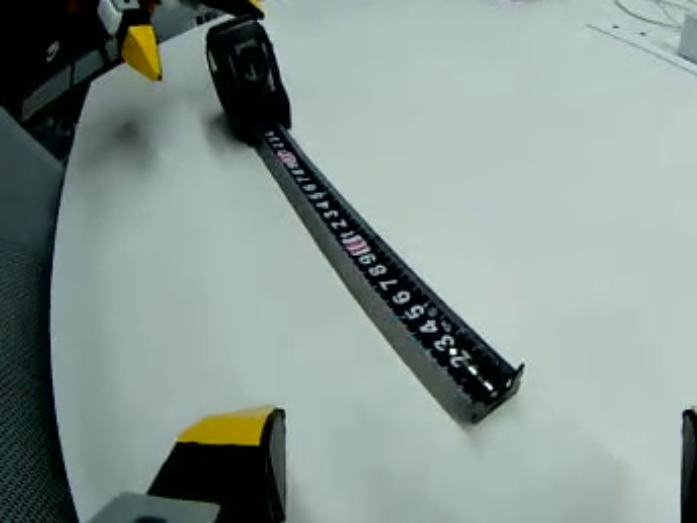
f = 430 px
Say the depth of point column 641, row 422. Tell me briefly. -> Somewhere near 136 mm.
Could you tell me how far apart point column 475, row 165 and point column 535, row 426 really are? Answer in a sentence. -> I get 165 mm.
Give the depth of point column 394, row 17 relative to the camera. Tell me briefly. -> Depth: 460 mm.
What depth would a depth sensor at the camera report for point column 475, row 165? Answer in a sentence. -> Point column 475, row 165 sits about 255 mm away.
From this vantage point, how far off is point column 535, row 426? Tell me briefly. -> Estimated at 150 mm.
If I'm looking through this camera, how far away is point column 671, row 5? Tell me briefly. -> Looks like 435 mm.
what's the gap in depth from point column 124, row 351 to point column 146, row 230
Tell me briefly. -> Just about 63 mm.
